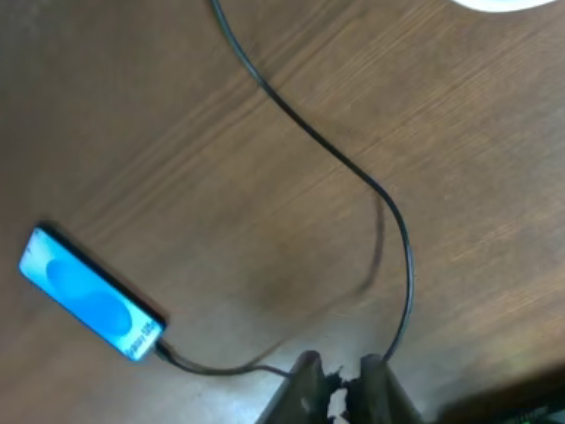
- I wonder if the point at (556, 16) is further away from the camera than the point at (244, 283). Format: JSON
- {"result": false}
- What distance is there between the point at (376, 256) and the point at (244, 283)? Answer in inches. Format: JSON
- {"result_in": 5.0}
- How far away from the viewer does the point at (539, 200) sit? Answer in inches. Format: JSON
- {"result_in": 12.1}
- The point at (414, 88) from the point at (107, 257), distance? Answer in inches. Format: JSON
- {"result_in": 13.1}
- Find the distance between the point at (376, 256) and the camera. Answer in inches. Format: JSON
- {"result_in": 14.7}
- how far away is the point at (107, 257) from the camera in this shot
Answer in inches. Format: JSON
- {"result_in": 19.1}
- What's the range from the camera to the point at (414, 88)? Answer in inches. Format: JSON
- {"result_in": 12.2}
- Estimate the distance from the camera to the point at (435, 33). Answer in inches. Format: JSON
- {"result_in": 11.4}
